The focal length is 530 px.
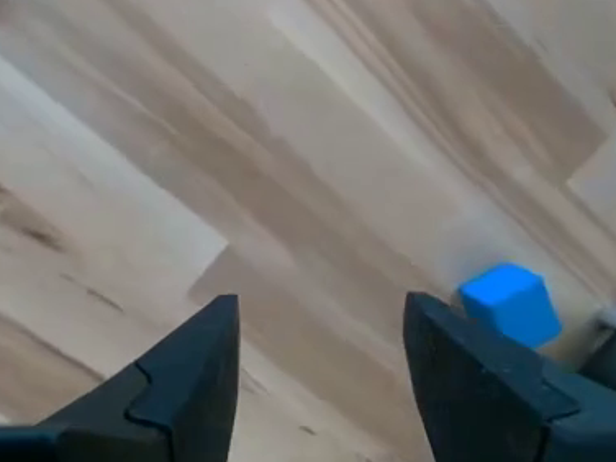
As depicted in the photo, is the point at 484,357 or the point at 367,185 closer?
the point at 484,357

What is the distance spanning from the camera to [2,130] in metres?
0.220

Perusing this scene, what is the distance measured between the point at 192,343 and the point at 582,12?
0.890 ft

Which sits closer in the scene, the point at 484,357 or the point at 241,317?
the point at 484,357

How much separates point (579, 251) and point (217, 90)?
20.7cm

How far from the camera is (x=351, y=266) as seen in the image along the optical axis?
26.6 cm

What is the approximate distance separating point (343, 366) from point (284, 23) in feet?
0.554

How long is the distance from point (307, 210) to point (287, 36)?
0.263 ft

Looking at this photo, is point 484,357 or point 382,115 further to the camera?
point 382,115

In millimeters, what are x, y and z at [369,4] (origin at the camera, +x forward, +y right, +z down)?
(244, 28, -104)

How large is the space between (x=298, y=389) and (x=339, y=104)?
0.469 ft

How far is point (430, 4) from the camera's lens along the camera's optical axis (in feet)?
0.821

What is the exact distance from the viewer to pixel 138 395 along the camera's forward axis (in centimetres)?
6.4

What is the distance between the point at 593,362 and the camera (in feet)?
0.936

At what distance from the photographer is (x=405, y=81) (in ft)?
0.835

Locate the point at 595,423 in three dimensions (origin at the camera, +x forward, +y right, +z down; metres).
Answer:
(0.060, 0.032, 0.021)

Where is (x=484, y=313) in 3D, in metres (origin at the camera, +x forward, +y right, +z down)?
(0.262, 0.084, 0.040)

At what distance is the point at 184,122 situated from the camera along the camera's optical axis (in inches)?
9.29

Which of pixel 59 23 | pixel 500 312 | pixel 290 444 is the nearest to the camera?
pixel 59 23

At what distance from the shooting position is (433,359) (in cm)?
9.1

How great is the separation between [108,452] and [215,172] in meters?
0.207

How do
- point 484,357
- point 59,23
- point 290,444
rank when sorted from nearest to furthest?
1. point 484,357
2. point 59,23
3. point 290,444

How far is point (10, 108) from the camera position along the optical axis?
0.219 meters
